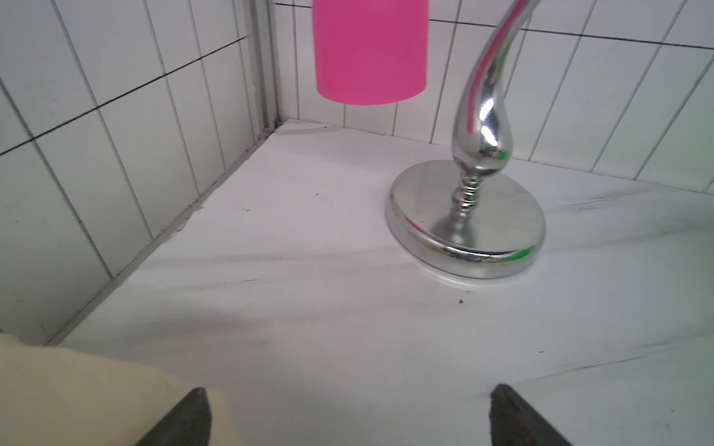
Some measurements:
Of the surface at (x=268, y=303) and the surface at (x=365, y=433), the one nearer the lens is the surface at (x=365, y=433).
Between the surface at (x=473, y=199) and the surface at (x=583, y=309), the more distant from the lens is the surface at (x=473, y=199).
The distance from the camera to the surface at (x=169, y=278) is 24 cm.
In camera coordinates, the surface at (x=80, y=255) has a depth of 27 cm.
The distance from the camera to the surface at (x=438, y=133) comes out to 46 cm.
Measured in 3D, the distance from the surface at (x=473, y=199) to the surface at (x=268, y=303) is 19 cm.
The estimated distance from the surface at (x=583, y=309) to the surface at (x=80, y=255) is 41 cm.
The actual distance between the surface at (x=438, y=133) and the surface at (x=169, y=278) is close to 37 cm.
